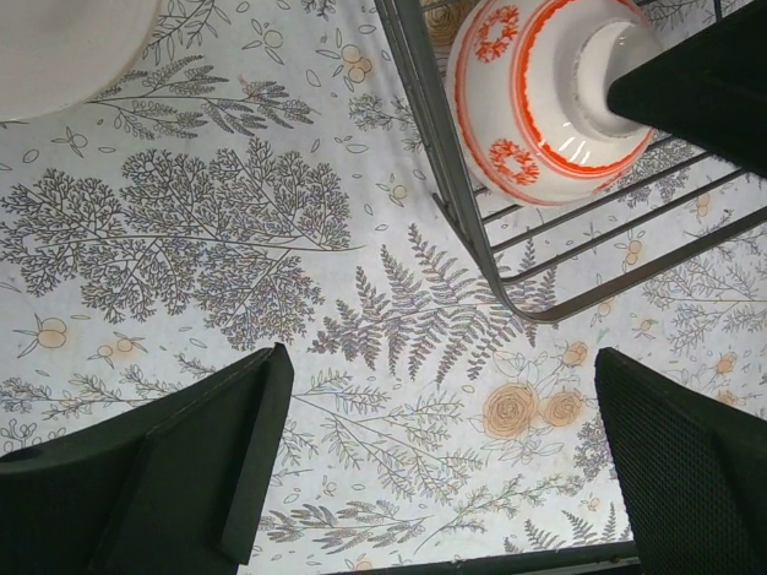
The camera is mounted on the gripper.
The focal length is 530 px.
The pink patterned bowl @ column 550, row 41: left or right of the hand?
Right.

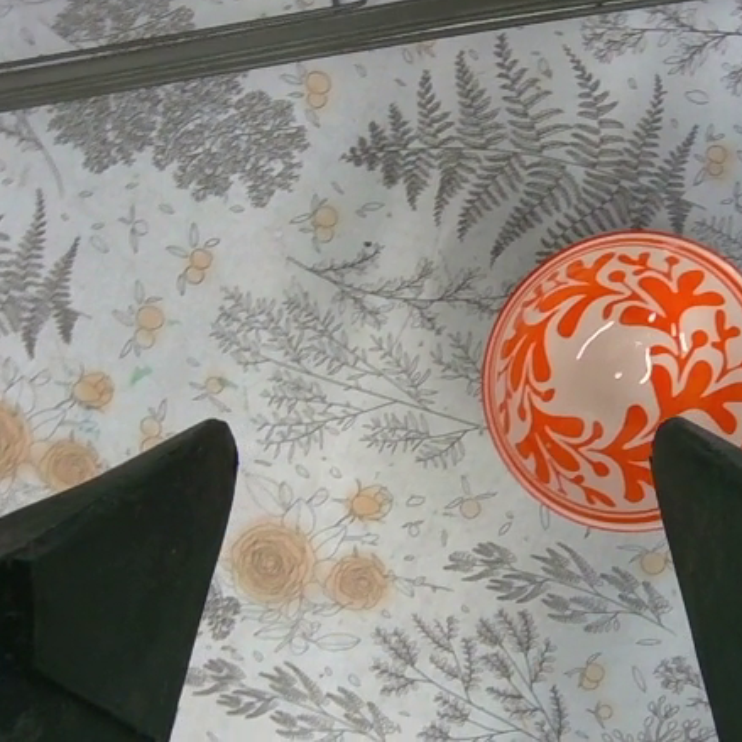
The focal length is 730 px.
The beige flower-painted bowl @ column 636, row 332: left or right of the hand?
Right.

